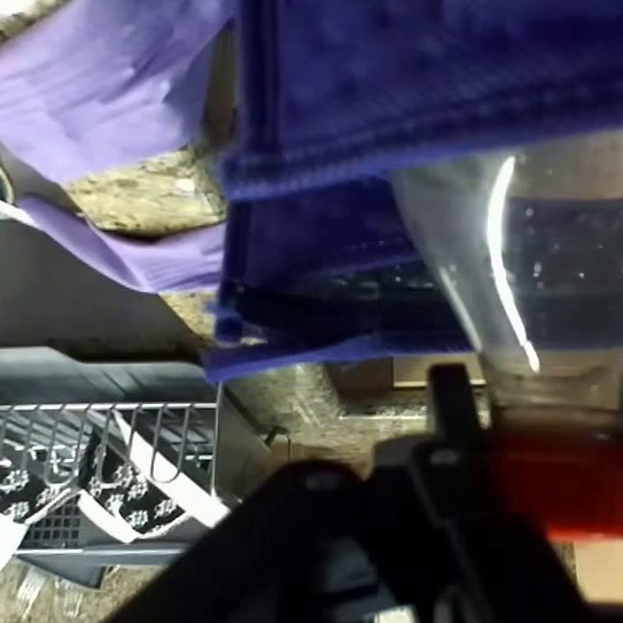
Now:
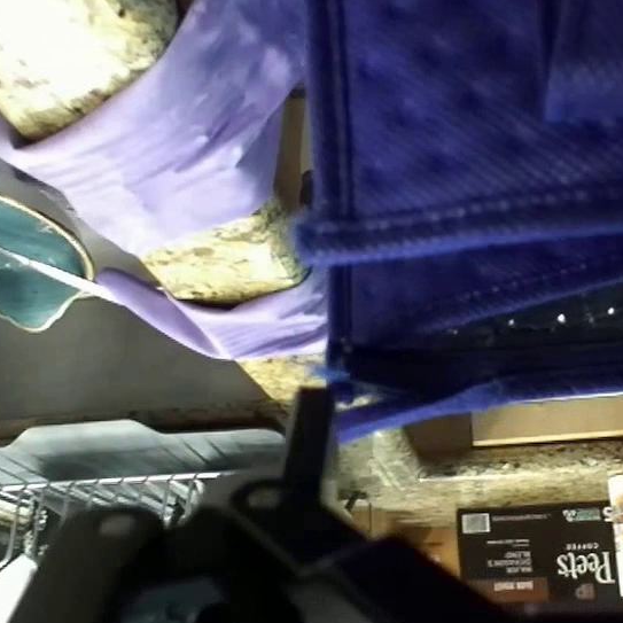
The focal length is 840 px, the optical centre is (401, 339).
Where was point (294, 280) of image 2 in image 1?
[219, 217]
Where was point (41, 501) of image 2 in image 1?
out of view
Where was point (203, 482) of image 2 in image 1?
[121, 413]
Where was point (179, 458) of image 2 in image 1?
[97, 387]
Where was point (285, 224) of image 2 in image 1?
[211, 160]
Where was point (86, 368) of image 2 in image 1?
[3, 293]
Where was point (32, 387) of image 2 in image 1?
out of view
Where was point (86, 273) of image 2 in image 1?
[6, 196]
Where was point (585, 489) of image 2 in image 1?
hidden
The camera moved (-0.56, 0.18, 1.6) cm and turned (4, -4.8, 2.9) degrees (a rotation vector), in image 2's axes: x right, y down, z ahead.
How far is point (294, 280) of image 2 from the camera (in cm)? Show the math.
Same point in image 1: (219, 217)
Lens distortion: small
Corrected for the turn = (219, 217) rotated by (-4, 4.8, -2.9) degrees = (288, 285)
Parallax in x = 288 − 294 = -6 px, too small to triangulate
Depth by eye ≈ 53.3 cm
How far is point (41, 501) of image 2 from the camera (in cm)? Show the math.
Same point in image 1: out of view, so can't triangulate
Depth by eye ≈ 83.8 cm
